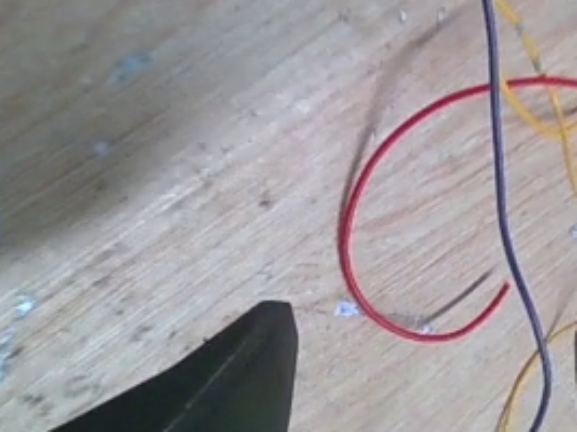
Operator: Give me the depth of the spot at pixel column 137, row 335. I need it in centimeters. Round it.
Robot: 19 centimeters
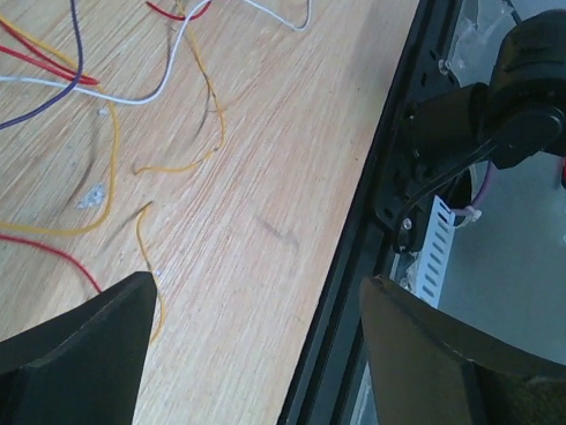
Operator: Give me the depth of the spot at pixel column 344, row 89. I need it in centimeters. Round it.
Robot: 37 centimeters
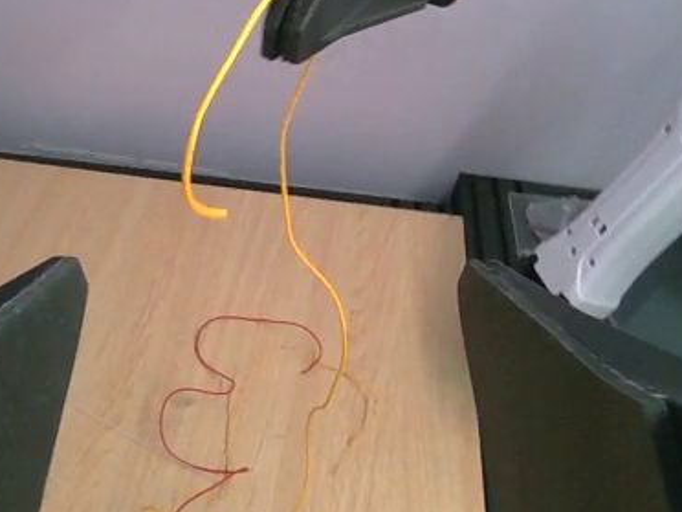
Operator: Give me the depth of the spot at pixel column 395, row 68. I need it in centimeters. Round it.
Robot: 84 centimeters
